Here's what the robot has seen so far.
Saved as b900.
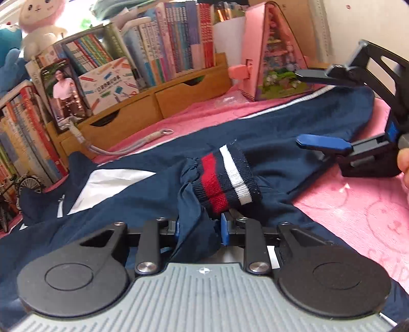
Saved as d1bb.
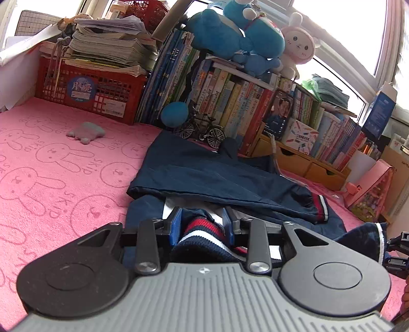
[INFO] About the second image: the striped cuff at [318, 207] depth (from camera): 38.2 centimeters
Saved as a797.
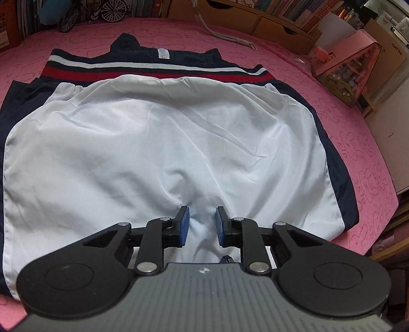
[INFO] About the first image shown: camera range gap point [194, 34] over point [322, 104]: 14.8 centimeters
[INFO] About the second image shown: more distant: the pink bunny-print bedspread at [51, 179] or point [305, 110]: point [305, 110]
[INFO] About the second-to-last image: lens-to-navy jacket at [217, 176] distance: 30.8 centimeters
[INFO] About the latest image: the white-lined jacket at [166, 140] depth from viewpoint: 16.5 centimeters
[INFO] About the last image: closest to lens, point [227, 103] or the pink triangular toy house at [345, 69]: point [227, 103]
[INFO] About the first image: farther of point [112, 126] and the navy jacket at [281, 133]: point [112, 126]
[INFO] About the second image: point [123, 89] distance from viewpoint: 43.7 centimeters
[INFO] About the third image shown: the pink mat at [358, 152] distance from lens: 34.8 centimeters
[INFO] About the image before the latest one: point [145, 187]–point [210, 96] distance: 38.2 centimeters
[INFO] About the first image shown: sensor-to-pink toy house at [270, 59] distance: 36.0 centimeters
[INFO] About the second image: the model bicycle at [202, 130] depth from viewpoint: 54.3 centimeters
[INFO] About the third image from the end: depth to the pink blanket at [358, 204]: 13.2 centimeters
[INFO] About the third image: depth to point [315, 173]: 19.8 centimeters
